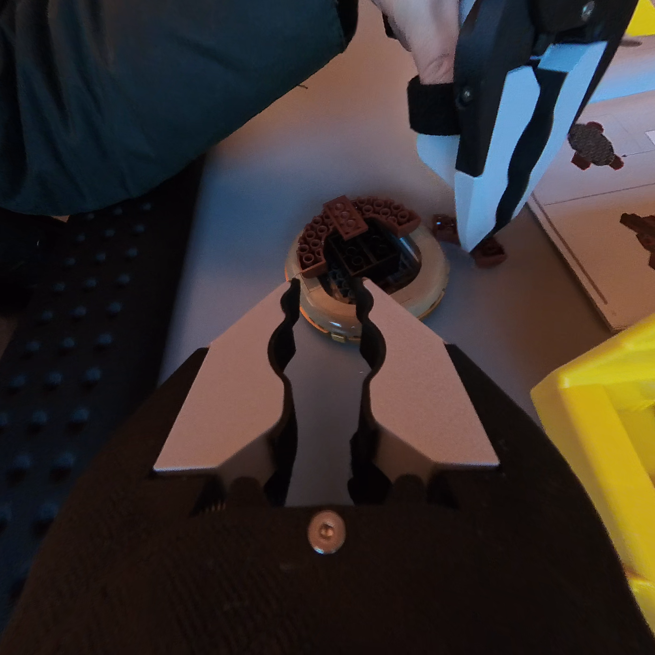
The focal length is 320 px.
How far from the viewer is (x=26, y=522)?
15.4 cm

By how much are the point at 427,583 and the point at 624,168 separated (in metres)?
0.305

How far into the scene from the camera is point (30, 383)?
18.5 centimetres

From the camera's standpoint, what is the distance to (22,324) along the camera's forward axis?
8.07 inches

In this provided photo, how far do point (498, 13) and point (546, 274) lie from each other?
0.473 feet

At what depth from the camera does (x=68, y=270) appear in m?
0.219

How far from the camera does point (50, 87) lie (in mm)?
186

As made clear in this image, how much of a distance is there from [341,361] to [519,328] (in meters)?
0.105

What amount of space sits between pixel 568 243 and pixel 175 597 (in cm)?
25.3

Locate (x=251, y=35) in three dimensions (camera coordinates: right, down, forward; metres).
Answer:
(-0.038, -0.148, 0.153)

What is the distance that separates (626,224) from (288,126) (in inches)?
11.03

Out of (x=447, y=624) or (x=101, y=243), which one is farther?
(x=101, y=243)

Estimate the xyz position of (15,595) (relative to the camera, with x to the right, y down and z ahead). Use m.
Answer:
(-0.129, 0.111, 0.142)

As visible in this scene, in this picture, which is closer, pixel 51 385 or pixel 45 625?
pixel 45 625

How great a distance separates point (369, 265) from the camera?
0.179 meters

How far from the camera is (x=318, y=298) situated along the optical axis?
183 mm

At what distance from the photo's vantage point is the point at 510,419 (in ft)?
0.240

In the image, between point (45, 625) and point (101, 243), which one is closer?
point (45, 625)

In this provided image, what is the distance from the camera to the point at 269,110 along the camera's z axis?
12.16 inches

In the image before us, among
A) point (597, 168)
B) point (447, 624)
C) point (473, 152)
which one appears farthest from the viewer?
point (597, 168)

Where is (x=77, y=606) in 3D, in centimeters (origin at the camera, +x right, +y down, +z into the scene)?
(-3.4, 3.7, 4.6)

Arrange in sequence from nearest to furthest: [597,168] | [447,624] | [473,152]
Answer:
[447,624] → [473,152] → [597,168]

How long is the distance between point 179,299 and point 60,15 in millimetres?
165
